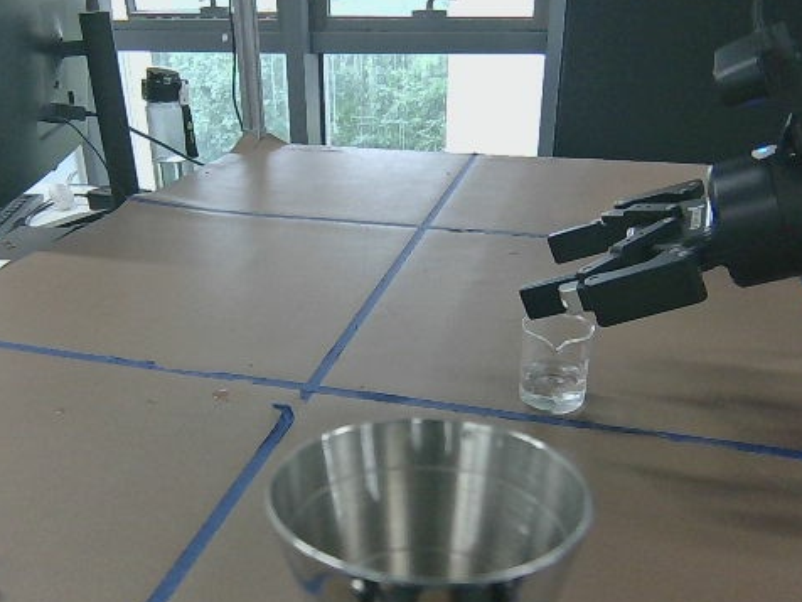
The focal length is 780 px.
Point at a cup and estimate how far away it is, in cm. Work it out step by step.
Pixel: (556, 341)
Edge pixels: (522, 361), (587, 365)
Span in the image = sqrt((587 - 522)^2 + (365 - 361)^2) = 65 px
Physical span ≈ 4.4 cm
Depth = focal length * physical span / span in the image = 780 * 4.4 / 65 = 52.8 cm
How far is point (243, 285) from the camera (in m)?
0.774
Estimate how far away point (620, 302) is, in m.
0.445
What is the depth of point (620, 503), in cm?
45.8
